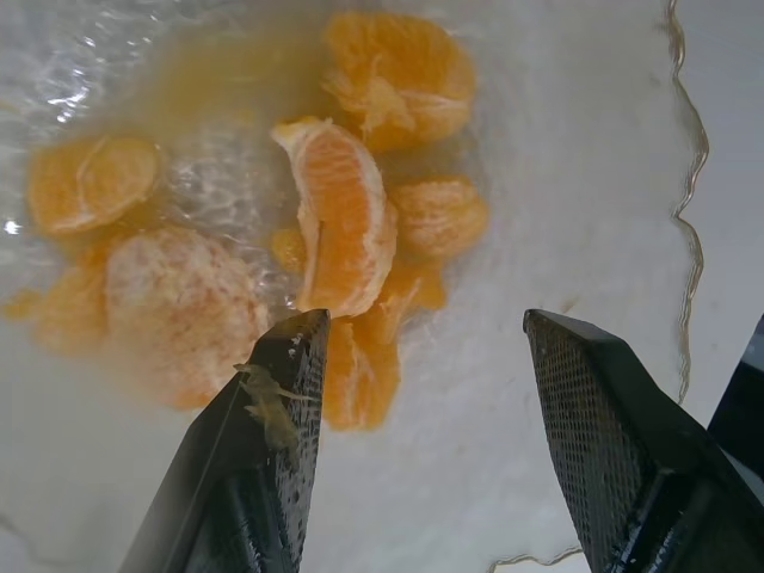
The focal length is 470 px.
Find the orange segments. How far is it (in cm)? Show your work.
Pixel: (346, 221)
Endpoints: (326, 119), (356, 314)
Size in the image = √((356 - 326)² + (314 - 119)²) = 197 px
Physical size ≈ 5.3 cm
Depth = focal length · physical size / size in the image = 470 · 5.3 / 197 = 12.6 cm
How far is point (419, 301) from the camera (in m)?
0.144
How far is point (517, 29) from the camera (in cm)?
13.8
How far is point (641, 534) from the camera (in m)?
0.063
